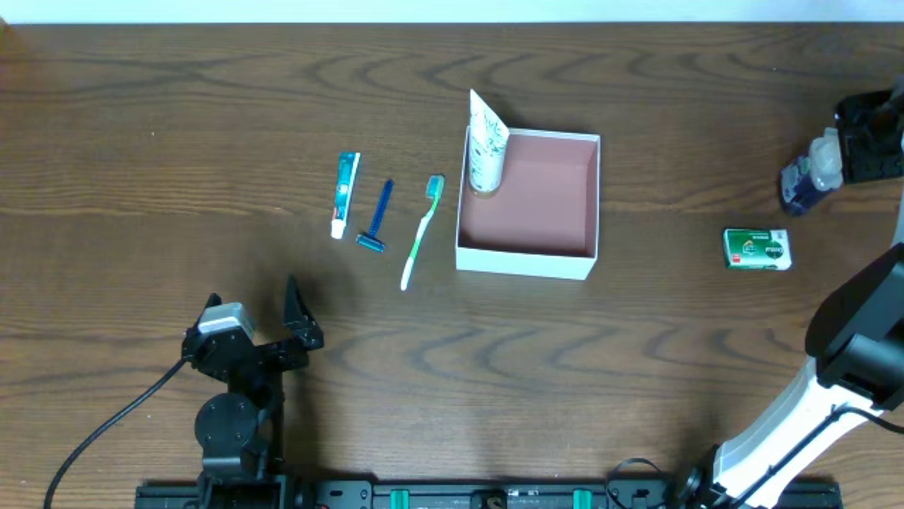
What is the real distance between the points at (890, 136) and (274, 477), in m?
0.726
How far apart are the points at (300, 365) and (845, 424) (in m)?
0.545
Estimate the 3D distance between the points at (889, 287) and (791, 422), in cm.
16.8
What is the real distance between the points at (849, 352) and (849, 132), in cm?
35.7
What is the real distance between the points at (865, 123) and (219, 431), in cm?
75.8
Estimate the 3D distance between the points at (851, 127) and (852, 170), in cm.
5.2
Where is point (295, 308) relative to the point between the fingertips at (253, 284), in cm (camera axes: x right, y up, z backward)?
6.3, -2.4, 5.3
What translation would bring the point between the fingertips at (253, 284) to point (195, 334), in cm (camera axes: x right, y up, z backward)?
-4.9, -5.2, 4.9
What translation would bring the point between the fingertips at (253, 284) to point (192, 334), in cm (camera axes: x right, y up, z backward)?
-5.2, -5.2, 4.8
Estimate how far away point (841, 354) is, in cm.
52.2
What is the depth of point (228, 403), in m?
0.598
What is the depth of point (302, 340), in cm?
71.9
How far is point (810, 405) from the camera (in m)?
0.569
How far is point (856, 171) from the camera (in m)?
0.754
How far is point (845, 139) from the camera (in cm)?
76.7
